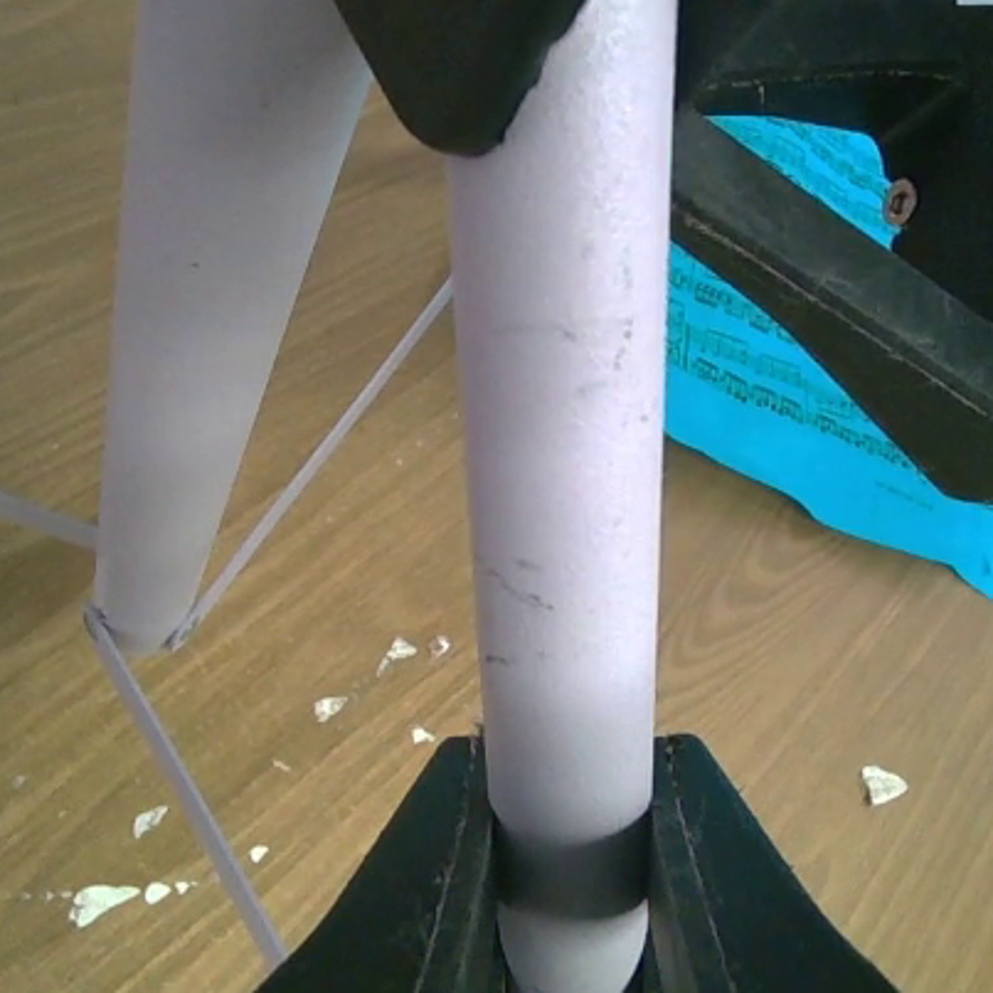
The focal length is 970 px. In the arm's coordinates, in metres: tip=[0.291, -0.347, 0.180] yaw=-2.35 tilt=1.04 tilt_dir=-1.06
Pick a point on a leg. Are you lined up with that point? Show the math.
Leg: pixel (560, 213)
Where the gripper would land if it went straight down: (578, 797)
Offset right in the image ~ -0.026 m
Offset up in the image ~ 0.019 m
Image right, in the arm's axes = (cos(yaw), sin(yaw)) = (cos(-2.35), sin(-2.35)) = (-0.703, -0.711)
Image up, in the arm's axes = (-sin(yaw), cos(yaw)) = (0.711, -0.703)
Move = offset right * image right + offset up * image up = -0.026 * (-0.703, -0.711) + 0.019 * (0.711, -0.703) = (0.032, 0.005) m
Target = tip + move = (0.291, -0.347) + (0.032, 0.005) = (0.323, -0.342) m
Length of the move = sqrt(0.032**2 + 0.005**2) = 0.032 m
Lined up (within 0.02 m)? 0.032 >= 0.02, so no
